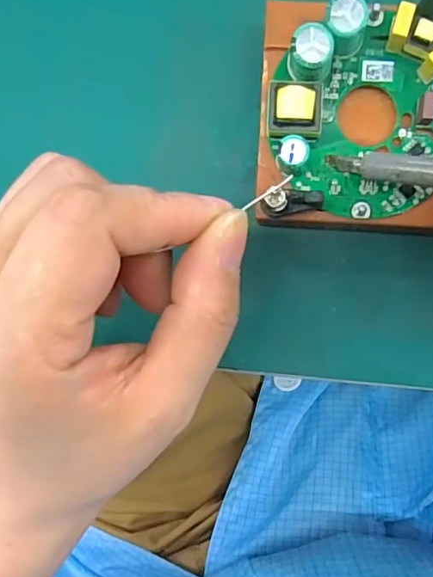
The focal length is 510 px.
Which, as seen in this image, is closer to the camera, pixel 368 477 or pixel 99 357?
pixel 99 357

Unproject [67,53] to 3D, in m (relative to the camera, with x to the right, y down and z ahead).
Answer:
(-0.056, -0.089, 0.209)

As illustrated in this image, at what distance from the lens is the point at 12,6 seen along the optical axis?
20.6 centimetres

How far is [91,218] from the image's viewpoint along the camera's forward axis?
0.379ft

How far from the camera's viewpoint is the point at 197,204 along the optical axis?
134mm

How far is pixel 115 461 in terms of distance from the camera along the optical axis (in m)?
0.140

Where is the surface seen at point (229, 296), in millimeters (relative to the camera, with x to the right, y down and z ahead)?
(4, 2, 137)

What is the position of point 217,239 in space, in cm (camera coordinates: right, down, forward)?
(0.0, -1.2, 13.4)

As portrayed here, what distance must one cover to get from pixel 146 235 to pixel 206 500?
27.5 cm

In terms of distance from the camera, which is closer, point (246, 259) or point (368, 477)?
point (246, 259)

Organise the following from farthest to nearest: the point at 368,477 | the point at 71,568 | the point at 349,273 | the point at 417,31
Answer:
the point at 71,568, the point at 368,477, the point at 349,273, the point at 417,31

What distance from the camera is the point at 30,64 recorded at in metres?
0.210

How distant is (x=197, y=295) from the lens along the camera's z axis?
0.133 meters

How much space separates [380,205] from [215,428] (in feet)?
0.766

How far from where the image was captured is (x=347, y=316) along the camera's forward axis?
0.634ft

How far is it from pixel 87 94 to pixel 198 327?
0.401 ft

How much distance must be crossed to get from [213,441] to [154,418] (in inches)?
9.19

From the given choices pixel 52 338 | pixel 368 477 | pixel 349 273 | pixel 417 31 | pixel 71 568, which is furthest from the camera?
pixel 71 568

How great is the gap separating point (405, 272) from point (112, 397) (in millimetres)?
120

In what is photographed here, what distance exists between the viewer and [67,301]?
0.115 metres

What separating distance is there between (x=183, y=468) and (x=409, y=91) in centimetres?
27.8

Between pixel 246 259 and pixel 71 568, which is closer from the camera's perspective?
pixel 246 259

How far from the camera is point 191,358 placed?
0.135m
